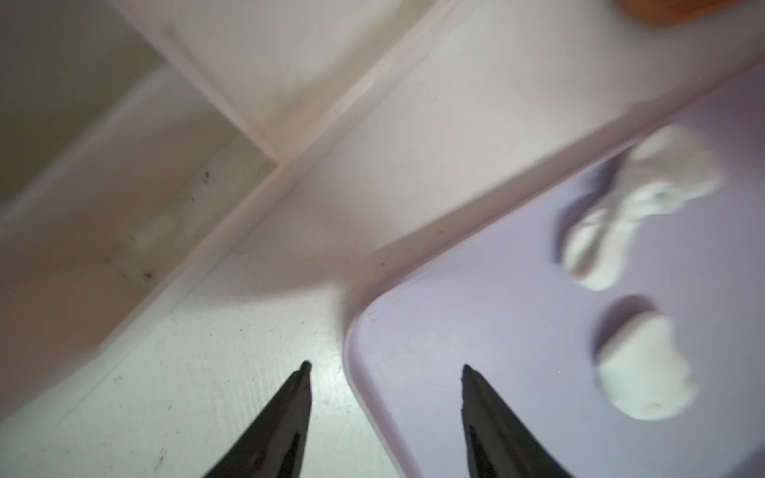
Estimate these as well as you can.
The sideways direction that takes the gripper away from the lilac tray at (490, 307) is left.
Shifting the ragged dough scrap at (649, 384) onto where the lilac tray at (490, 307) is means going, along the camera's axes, 0.113 m to the left, 0.053 m up and 0.023 m back.
